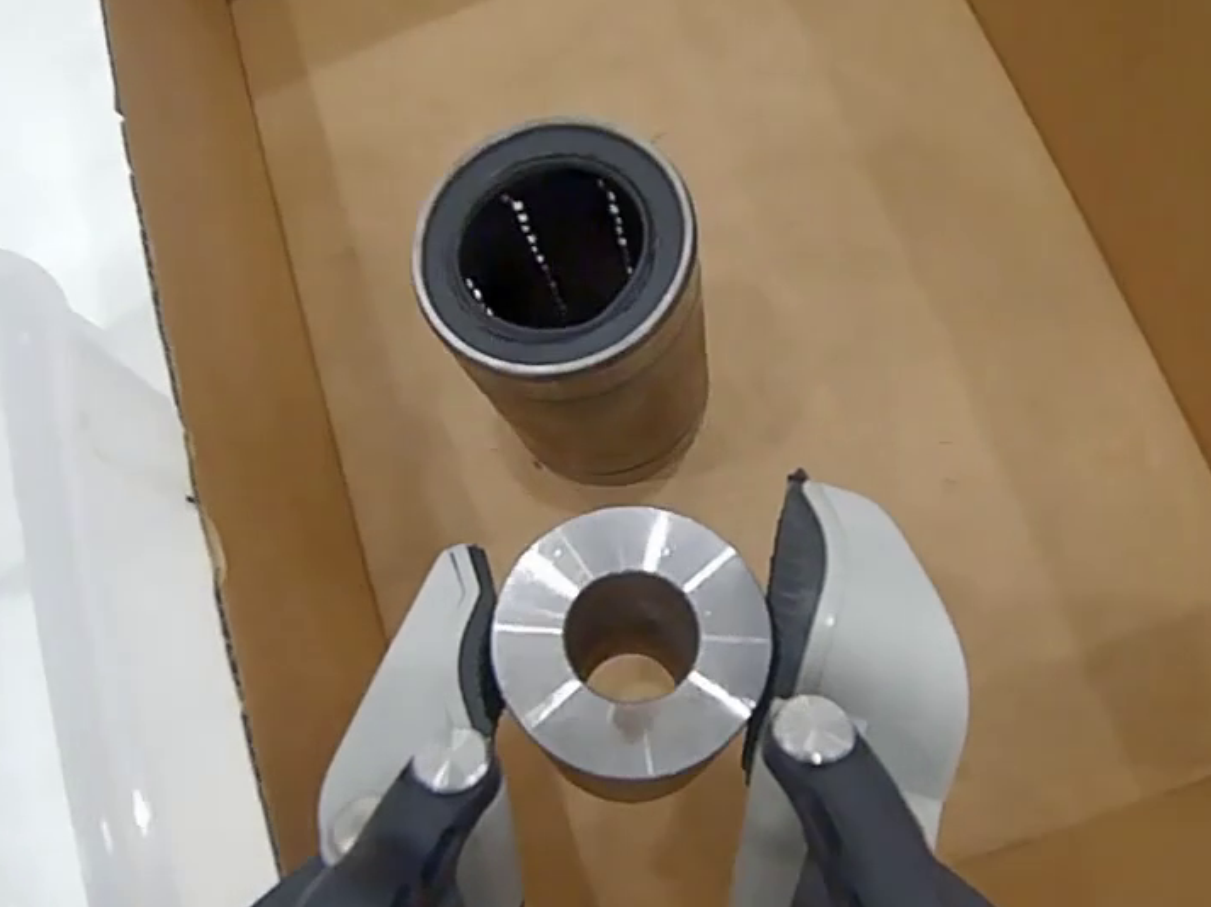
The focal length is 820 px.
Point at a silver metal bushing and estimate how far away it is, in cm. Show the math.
Pixel: (544, 615)
Endpoints: (536, 540), (726, 744)
Span in pixels = √((726 − 536)² + (744 − 540)²) = 279 px
Real span ≈ 3.7 cm
Depth = focal length × real span / span in pixels = 820 × 3.7 / 279 = 10.9 cm
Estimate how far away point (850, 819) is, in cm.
8.0
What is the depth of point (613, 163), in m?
0.142
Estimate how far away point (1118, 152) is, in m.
0.180
